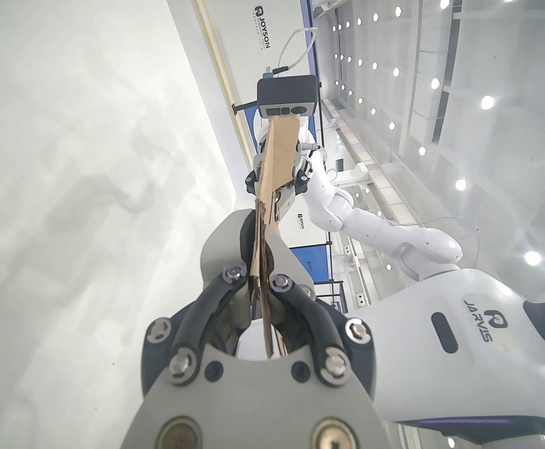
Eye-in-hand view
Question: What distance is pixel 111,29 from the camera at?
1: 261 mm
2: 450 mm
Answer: 1

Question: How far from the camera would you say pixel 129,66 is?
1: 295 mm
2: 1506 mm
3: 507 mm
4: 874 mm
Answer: 1

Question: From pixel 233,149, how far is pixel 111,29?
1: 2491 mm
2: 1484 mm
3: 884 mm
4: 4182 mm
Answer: 1

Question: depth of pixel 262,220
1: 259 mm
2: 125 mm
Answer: 2

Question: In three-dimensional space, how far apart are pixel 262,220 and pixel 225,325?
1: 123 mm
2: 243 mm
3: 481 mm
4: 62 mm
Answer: 4

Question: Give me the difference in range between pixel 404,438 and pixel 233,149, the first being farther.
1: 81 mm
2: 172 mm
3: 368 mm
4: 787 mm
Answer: 4

